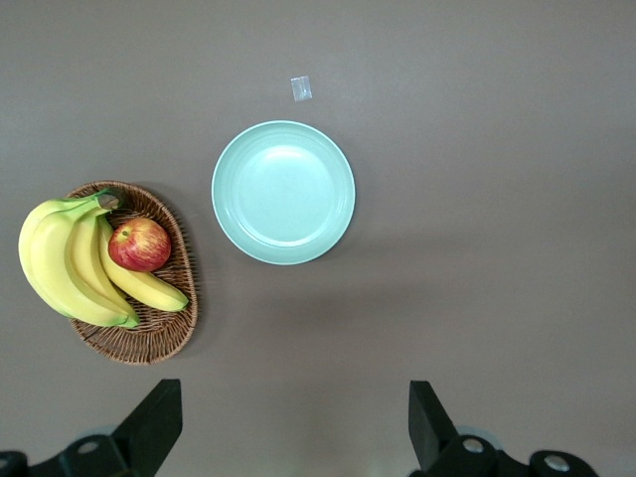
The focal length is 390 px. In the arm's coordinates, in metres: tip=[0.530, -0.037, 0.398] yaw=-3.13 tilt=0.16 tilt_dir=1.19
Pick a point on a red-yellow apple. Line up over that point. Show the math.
Red-yellow apple: at (140, 245)
Spot straight below the gripper: (330, 221)
Gap right in the picture: about -0.248 m
Gap up in the picture: about -0.019 m
Picture right, in the arm's axes = (cos(yaw), sin(yaw)) = (cos(-3.13), sin(-3.13)) = (-1.000, -0.012)
Picture up, in the arm's axes = (-sin(yaw), cos(yaw)) = (0.012, -1.000)
Move = gap right * picture right + gap up * picture up = -0.248 * (-1.000, -0.012) + (-0.019) * (0.012, -1.000) = (0.248, 0.022) m
Goal = tip + move = (0.530, -0.037) + (0.248, 0.022) = (0.778, -0.015) m
Length of the move = sqrt(0.248^2 + 0.022^2) = 0.249 m
Lined up before moving (within 0.02 m)? 0.249 >= 0.02, so no
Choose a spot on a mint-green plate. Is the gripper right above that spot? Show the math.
Mint-green plate: at (283, 188)
Spot straight below the gripper: (330, 221)
Gap right in the picture: about -0.065 m
Gap up in the picture: about 0.047 m
Picture right, in the arm's axes = (cos(yaw), sin(yaw)) = (cos(-3.13), sin(-3.13)) = (-1.000, -0.012)
Picture up, in the arm's axes = (-sin(yaw), cos(yaw)) = (0.012, -1.000)
Move = gap right * picture right + gap up * picture up = -0.065 * (-1.000, -0.012) + 0.047 * (0.012, -1.000) = (0.066, -0.046) m
Goal = tip + move = (0.530, -0.037) + (0.066, -0.046) = (0.596, -0.083) m
Length of the move = sqrt(0.066^2 + (-0.046)^2) = 0.080 m
Lined up (within 0.02 m)? 0.080 >= 0.02, so no
